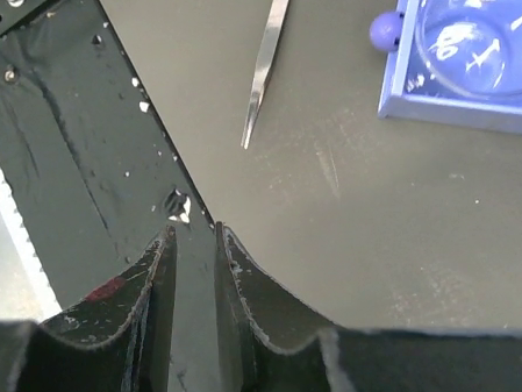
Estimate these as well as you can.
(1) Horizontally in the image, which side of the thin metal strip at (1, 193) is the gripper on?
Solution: Right
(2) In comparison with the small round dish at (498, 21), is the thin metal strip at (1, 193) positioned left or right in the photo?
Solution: Left
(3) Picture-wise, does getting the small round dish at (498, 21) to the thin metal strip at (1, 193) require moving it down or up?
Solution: Down
